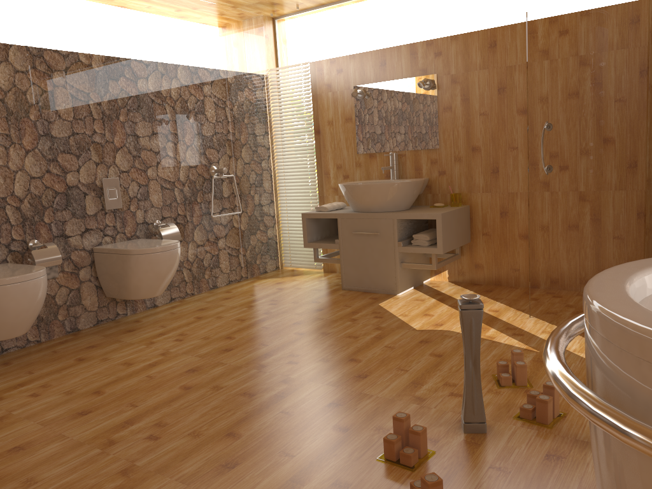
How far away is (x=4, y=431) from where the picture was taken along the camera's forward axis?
7.25ft

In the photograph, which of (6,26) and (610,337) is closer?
(610,337)

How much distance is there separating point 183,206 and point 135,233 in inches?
18.0

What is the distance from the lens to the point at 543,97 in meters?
2.97

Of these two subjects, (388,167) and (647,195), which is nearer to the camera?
(647,195)

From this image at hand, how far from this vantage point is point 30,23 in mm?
3209

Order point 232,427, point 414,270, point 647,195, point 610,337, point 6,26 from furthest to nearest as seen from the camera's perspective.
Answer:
point 414,270 > point 6,26 > point 647,195 > point 232,427 > point 610,337

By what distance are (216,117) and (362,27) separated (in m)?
1.35

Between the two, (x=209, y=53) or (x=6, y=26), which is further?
(x=209, y=53)

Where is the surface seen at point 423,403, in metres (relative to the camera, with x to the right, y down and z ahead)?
(0.38, 0.62, 2.21)

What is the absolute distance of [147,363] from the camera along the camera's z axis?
2.88 m

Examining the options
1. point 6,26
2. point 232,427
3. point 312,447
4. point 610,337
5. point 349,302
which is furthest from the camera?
point 349,302

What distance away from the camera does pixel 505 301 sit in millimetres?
3577

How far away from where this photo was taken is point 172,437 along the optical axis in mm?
2069

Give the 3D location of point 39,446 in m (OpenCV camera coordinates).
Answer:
(-1.05, 0.74, 2.06)

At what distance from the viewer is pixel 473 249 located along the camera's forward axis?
13.3 ft

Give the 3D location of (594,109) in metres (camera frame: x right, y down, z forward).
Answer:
(1.45, -0.73, 3.06)

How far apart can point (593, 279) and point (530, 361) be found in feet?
5.00

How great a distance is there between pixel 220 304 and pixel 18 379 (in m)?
1.46

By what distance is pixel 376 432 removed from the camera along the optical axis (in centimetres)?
201

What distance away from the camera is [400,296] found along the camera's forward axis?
12.7 ft

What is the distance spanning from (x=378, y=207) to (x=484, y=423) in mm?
2188

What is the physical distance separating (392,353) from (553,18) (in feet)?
6.26
